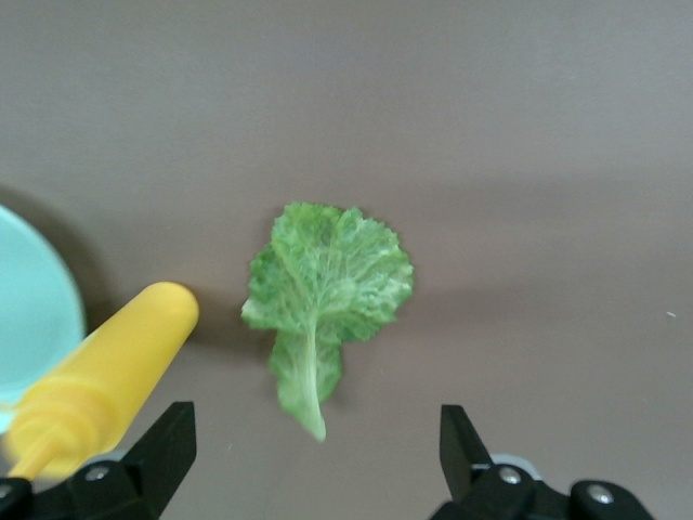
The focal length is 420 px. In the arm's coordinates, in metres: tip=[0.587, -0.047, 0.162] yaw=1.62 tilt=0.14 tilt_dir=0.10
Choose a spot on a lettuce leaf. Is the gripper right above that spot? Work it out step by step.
Lettuce leaf: at (332, 273)
Where the gripper would land: (330, 295)
Error right in the image ~ 0.002 m
Error up in the image ~ 0.015 m
Image right, in the arm's axes = (cos(yaw), sin(yaw)) = (cos(1.62), sin(1.62)) = (-0.049, 0.999)
Image up, in the arm's axes = (-sin(yaw), cos(yaw)) = (-0.999, -0.049)
Move = error right * image right + error up * image up = 0.002 * (-0.049, 0.999) + 0.015 * (-0.999, -0.049) = (-0.015, 0.001) m
Target = tip + move = (0.587, -0.047) + (-0.015, 0.001) = (0.572, -0.046) m
Distance to move = sqrt((-0.015)**2 + 0.001**2) = 0.015 m
Lined up (within 0.02 m)? 0.015 < 0.02, so yes
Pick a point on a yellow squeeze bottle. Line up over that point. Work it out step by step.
Yellow squeeze bottle: at (76, 414)
Where the gripper would land: (330, 295)
Error right in the image ~ -0.108 m
Error up in the image ~ -0.009 m
Image right, in the arm's axes = (cos(yaw), sin(yaw)) = (cos(1.62), sin(1.62)) = (-0.049, 0.999)
Image up, in the arm's axes = (-sin(yaw), cos(yaw)) = (-0.999, -0.049)
Move = error right * image right + error up * image up = -0.108 * (-0.049, 0.999) + (-0.009) * (-0.999, -0.049) = (0.014, -0.107) m
Target = tip + move = (0.587, -0.047) + (0.014, -0.107) = (0.601, -0.154) m
Distance to move = sqrt(0.014**2 + (-0.107)**2) = 0.108 m
Lined up already (within 0.02 m)? 0.108 >= 0.02, so no
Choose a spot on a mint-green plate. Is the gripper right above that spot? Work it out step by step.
Mint-green plate: at (41, 311)
Where the gripper would land: (330, 295)
Error right in the image ~ -0.220 m
Error up in the image ~ -0.013 m
Image right, in the arm's axes = (cos(yaw), sin(yaw)) = (cos(1.62), sin(1.62)) = (-0.049, 0.999)
Image up, in the arm's axes = (-sin(yaw), cos(yaw)) = (-0.999, -0.049)
Move = error right * image right + error up * image up = -0.220 * (-0.049, 0.999) + (-0.013) * (-0.999, -0.049) = (0.024, -0.219) m
Target = tip + move = (0.587, -0.047) + (0.024, -0.219) = (0.611, -0.266) m
Distance to move = sqrt(0.024**2 + (-0.219)**2) = 0.220 m
Lined up (within 0.02 m)? 0.220 >= 0.02, so no
